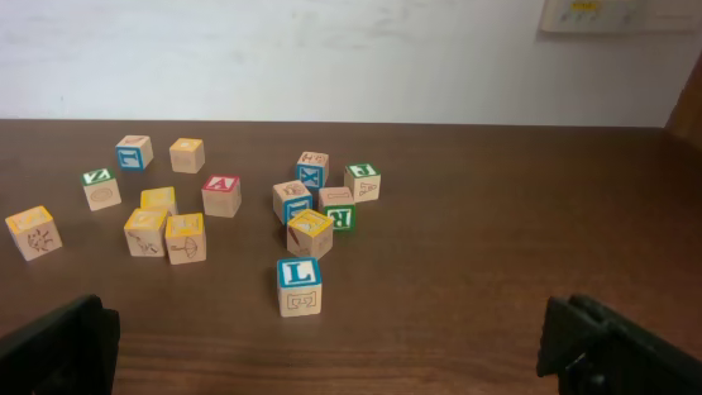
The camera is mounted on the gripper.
Prompt: Could you tell me the width of the block at <300, 272>? I need it in inches.
Response: 1.2 in or so.

Prompt: How much distance separates the camera from the block at <300, 272>? I need it in inches.
Response: 12.0 in.

